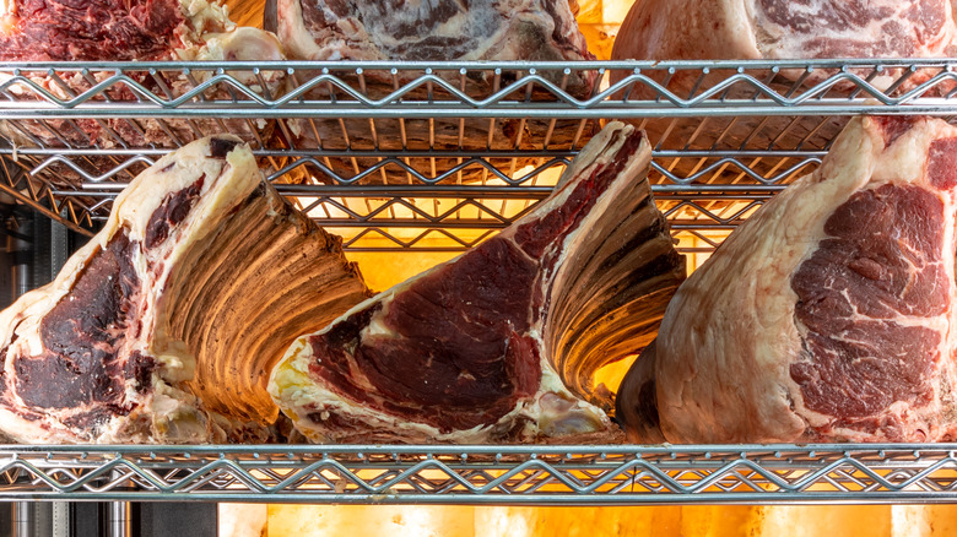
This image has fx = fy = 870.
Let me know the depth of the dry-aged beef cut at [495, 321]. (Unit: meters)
Roughly 0.646 m from the viewpoint.
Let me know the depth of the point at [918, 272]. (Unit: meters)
Roughly 0.615 m from the viewpoint.
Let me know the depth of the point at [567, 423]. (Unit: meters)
Roughly 0.633 m from the viewpoint.
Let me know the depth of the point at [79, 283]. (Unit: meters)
Roughly 0.653 m from the viewpoint.
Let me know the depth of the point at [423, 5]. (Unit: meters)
Roughly 0.684 m from the viewpoint.
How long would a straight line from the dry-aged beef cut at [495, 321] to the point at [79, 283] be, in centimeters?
~31.3 cm
